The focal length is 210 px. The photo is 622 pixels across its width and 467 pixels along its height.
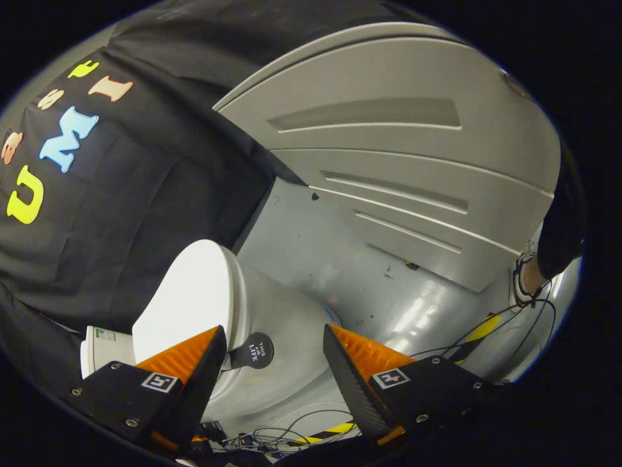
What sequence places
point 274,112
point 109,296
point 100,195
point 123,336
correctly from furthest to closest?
point 109,296
point 100,195
point 123,336
point 274,112

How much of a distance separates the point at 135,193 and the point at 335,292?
38.81 inches

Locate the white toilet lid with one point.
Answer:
(186, 298)

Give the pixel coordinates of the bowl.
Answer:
(284, 325)

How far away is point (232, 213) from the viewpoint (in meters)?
1.123

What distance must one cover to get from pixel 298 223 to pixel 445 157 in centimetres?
69.9

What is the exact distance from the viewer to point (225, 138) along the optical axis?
0.985 metres

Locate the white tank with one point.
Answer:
(105, 350)

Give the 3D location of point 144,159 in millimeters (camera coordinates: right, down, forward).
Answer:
(-758, -418, 716)

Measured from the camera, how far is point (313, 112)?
17.2cm

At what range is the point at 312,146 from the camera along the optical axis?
0.241 metres

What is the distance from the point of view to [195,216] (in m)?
0.974

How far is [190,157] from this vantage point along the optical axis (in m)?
0.875

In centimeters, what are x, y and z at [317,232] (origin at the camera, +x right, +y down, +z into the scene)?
(2.2, -0.4, 73.8)

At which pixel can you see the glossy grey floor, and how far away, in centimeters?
[374,292], 53.3 centimeters

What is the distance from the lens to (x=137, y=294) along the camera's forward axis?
0.802m

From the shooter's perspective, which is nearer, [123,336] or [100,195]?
[123,336]

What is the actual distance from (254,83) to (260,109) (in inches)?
2.00

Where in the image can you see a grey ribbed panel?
(394, 148)

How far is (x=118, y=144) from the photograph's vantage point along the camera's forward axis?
59.5 centimetres

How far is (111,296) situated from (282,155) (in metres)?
1.161

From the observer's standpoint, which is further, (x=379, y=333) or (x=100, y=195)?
(x=100, y=195)
